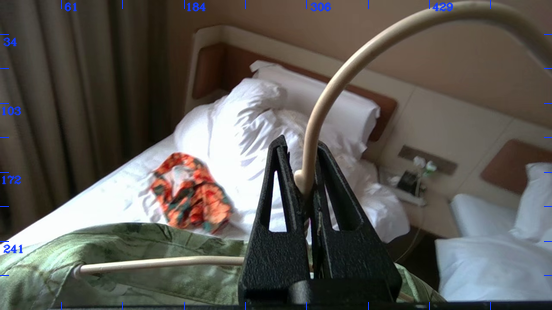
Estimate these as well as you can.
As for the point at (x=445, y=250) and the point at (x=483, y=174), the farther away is the point at (x=483, y=174).
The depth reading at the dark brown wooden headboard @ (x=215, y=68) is 169cm.
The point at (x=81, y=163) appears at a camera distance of 168cm.
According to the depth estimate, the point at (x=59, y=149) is 157cm from the camera.
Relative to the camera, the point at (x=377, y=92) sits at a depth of 158cm.
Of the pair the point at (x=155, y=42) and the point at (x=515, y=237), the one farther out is the point at (x=155, y=42).
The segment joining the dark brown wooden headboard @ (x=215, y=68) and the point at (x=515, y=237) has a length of 192cm.
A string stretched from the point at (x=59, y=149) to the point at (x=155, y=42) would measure 94cm.
